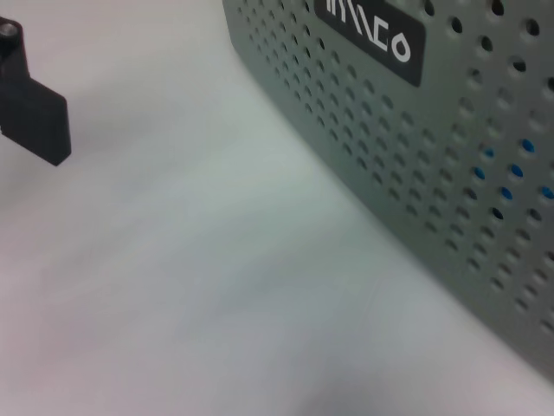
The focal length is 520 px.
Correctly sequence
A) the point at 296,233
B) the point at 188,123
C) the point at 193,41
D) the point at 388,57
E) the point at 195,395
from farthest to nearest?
the point at 193,41 → the point at 188,123 → the point at 296,233 → the point at 195,395 → the point at 388,57

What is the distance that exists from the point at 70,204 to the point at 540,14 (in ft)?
0.730

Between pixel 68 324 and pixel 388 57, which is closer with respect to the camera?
pixel 388 57

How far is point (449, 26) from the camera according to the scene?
13.3cm

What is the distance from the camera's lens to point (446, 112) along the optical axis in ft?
0.499

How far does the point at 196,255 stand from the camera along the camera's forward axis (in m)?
0.239

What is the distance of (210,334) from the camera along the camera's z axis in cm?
21.7

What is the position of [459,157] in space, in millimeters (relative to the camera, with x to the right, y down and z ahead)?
(53, -16, 158)

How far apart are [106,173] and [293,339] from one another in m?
0.133

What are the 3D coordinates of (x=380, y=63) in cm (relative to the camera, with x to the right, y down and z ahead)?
(3.1, -4.7, 16.8)

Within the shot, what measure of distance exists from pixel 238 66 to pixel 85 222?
12.8 centimetres

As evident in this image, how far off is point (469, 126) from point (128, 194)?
0.569 feet

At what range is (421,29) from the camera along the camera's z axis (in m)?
0.143

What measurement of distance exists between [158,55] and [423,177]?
8.15 inches

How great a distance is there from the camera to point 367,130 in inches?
7.85

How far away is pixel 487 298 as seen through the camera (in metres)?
0.188

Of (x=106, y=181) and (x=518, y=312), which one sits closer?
(x=518, y=312)

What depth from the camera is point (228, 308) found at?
22.2 centimetres

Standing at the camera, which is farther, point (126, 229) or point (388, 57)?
point (126, 229)

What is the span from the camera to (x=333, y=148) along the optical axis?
0.755ft

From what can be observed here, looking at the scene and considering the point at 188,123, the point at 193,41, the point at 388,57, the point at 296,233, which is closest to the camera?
the point at 388,57

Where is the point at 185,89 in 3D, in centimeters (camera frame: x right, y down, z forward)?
(-5.6, -7.0, 30.4)

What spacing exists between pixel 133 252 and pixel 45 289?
0.133ft
